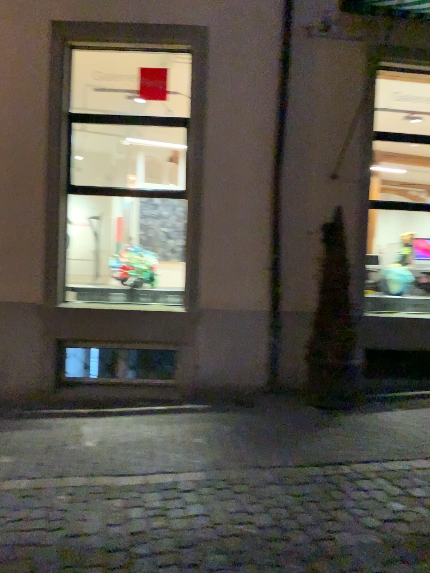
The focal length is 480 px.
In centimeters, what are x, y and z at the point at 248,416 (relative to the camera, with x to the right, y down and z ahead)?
(35, 139, 487)

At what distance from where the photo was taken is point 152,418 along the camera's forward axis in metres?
4.88

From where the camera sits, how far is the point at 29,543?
2654 mm

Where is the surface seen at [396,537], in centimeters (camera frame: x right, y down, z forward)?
(102, 143, 266)

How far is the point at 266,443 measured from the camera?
419 cm

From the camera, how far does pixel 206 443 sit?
4223 mm

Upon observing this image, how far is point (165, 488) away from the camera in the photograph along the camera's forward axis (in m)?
3.36

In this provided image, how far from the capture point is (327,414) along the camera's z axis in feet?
16.0

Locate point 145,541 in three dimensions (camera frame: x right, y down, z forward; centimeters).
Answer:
(-38, 145, 264)

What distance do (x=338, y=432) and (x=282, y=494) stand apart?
1.36m

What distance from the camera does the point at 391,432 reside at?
14.3 ft

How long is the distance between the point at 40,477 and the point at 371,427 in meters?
2.93

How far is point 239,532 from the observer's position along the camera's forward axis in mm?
2729

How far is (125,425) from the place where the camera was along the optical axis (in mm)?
4711
